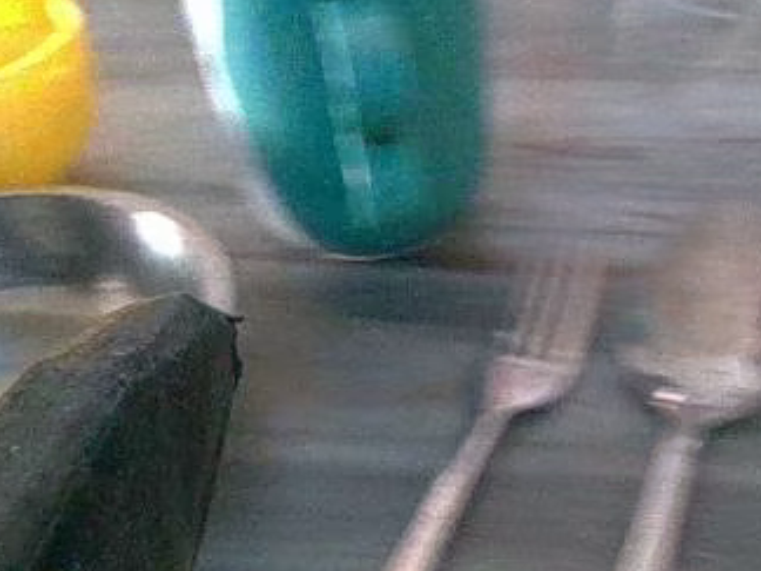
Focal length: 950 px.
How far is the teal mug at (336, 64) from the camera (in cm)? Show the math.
True span ~ 6.8 cm
Edge pixels: (210, 66), (480, 63)
Apparent span = sqrt((480 - 210)**2 + (66 - 63)**2) = 270 px
Distance from the camera = focal length * true span / apparent span = 950 * 6.8 / 270 = 23.9 cm
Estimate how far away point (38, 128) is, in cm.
28.3
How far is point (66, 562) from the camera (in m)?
0.064
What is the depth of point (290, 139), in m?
0.237
